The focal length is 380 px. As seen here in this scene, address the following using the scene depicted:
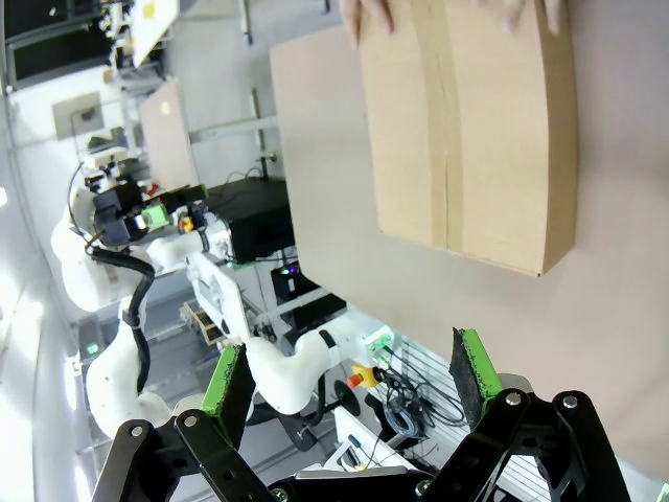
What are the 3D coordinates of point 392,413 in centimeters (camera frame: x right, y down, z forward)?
(17.8, 47.2, 110.8)

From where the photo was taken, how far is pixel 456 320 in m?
0.63

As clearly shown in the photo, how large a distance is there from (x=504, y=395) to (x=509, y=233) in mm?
309

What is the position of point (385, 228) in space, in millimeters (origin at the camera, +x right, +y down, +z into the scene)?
(71, -46, 533)

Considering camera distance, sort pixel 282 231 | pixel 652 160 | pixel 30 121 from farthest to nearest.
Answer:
pixel 30 121 → pixel 282 231 → pixel 652 160

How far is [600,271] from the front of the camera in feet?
1.26

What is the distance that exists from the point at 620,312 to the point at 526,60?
1.039 feet

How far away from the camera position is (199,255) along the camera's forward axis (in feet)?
7.63

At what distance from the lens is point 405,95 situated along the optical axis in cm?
41.2

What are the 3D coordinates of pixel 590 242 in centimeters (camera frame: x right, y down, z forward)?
(30.7, -2.3, 38.7)

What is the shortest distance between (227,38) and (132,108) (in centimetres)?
293.4

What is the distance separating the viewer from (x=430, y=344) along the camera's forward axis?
0.70 meters

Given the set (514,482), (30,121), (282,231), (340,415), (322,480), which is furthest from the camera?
(30,121)

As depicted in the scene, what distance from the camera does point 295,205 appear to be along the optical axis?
950 millimetres

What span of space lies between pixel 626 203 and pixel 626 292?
10.8 centimetres

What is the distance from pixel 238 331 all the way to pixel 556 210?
76.65 inches

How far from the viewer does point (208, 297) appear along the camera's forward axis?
96.12 inches

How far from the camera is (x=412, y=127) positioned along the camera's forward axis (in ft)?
1.39

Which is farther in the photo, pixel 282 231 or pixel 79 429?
pixel 79 429

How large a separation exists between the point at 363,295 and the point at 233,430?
2.396 feet

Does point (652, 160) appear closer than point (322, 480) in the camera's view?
No

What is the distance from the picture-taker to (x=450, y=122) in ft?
1.23
